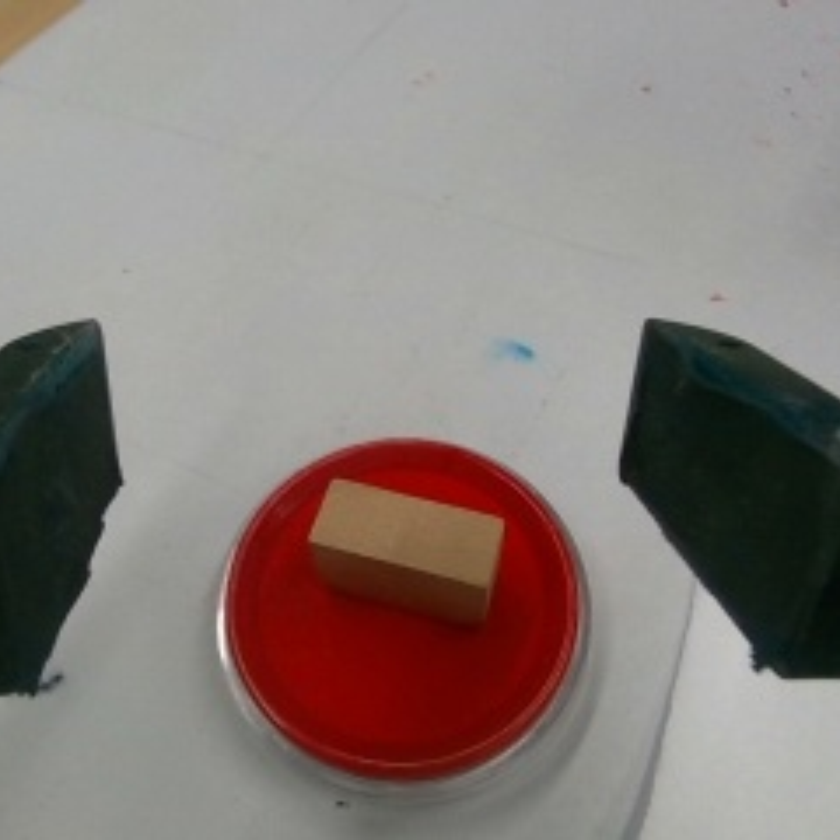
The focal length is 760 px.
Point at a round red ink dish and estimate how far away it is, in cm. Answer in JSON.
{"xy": [407, 698], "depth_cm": 15.1}
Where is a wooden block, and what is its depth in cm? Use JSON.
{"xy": [407, 551], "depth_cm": 14.3}
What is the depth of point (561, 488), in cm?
18.6
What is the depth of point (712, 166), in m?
0.244
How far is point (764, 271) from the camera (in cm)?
21.7
